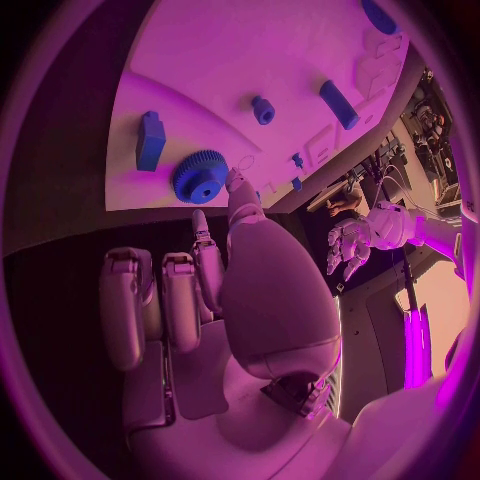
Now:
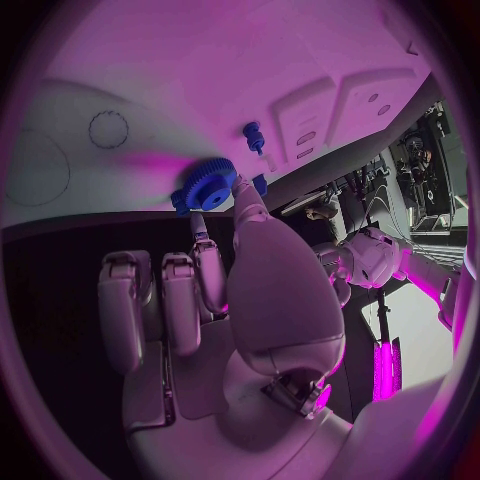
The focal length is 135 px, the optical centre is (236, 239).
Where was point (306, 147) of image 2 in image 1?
[323, 156]
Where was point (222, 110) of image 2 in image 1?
[286, 151]
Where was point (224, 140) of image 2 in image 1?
[283, 162]
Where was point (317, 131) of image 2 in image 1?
[328, 146]
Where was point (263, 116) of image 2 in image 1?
[301, 148]
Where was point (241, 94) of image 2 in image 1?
[294, 143]
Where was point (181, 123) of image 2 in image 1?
[270, 158]
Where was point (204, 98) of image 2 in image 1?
[281, 148]
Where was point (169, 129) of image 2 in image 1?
[265, 161]
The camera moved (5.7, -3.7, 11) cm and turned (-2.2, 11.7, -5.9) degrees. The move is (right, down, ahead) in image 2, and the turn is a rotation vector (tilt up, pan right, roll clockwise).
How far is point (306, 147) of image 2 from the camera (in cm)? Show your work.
Same point in image 1: (323, 156)
Lens distortion: too large to triangulate
Estimated depth ~ 14.1 cm
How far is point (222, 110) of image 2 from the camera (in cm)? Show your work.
Same point in image 1: (286, 151)
Lens distortion: too large to triangulate
Estimated depth ~ 7.2 cm
